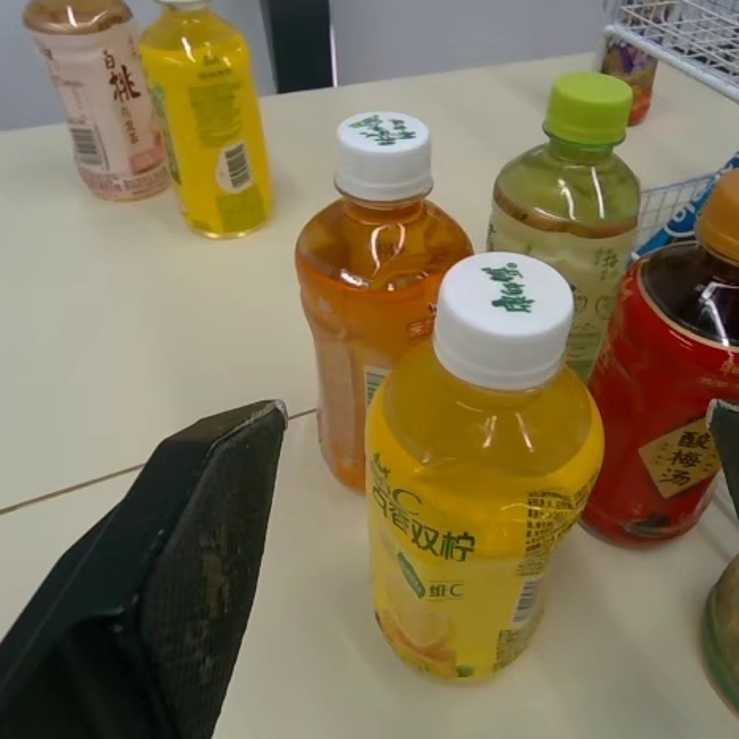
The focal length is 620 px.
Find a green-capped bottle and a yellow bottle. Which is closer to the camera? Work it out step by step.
Green-capped bottle: at (570, 219), depth ≈ 23.5 cm
Yellow bottle: at (478, 470), depth ≈ 14.6 cm
Comparison: 14.6 < 23.5
Answer: yellow bottle
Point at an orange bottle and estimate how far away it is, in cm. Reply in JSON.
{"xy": [380, 280], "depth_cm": 20.2}
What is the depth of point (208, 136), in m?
0.364
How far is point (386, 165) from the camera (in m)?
0.187
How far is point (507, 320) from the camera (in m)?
0.131
